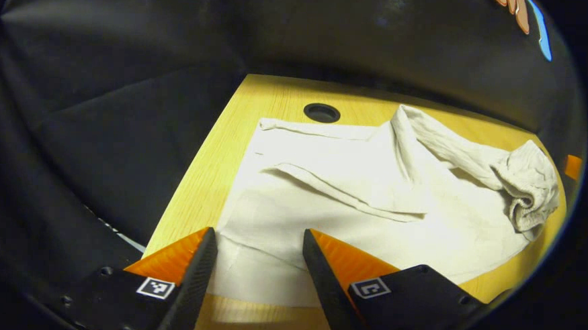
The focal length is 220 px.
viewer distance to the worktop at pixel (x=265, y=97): 32.1 centimetres
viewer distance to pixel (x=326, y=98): 33.7 centimetres
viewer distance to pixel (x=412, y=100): 37.5 centimetres
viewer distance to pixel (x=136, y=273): 6.9 centimetres
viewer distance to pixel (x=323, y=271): 10.7 centimetres
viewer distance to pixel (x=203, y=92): 35.5 centimetres
